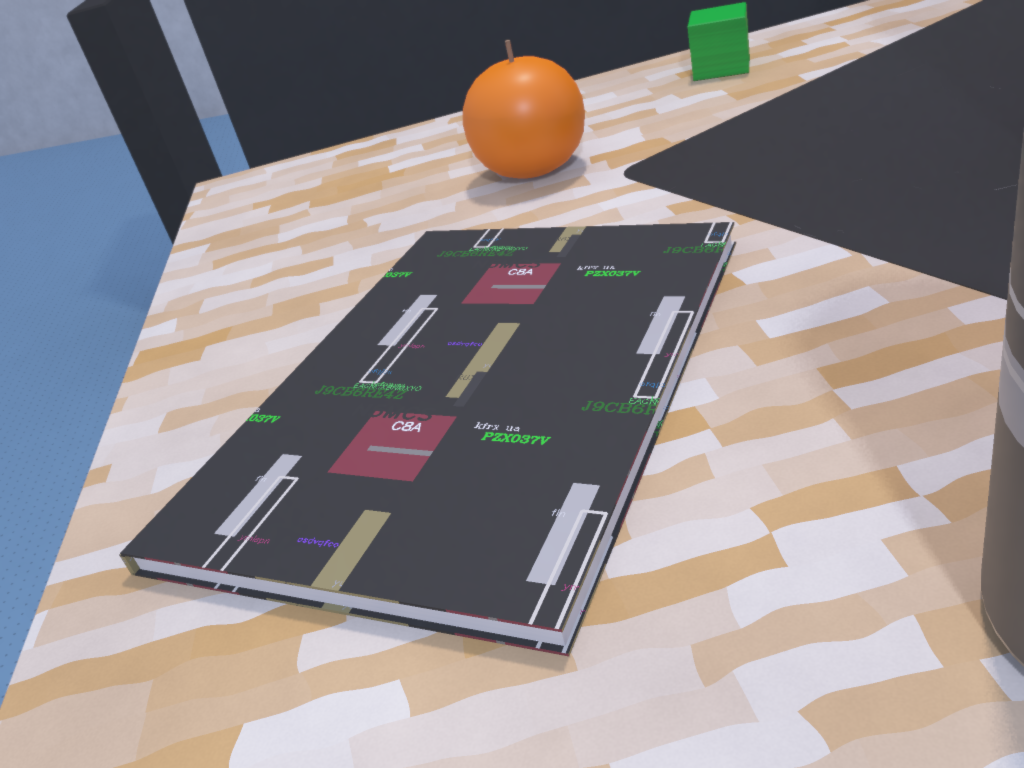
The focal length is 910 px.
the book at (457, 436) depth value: 279 mm
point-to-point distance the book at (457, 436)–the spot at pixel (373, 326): 89 mm
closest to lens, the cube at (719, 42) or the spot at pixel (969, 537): the spot at pixel (969, 537)
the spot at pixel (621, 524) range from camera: 244 mm
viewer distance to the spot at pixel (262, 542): 257 mm
